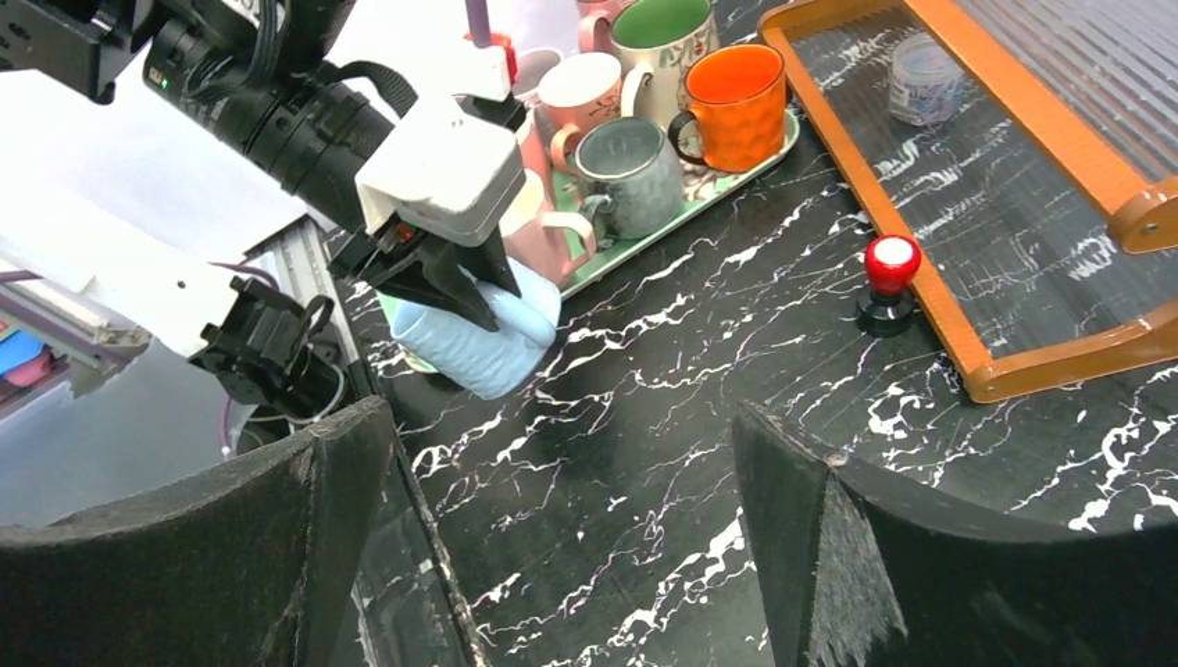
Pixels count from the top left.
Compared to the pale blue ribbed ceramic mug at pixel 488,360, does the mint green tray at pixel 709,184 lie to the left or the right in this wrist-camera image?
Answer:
right
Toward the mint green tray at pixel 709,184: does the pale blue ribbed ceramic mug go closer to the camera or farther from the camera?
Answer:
farther
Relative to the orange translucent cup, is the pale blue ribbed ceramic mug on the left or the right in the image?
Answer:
left
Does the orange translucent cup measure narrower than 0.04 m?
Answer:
no
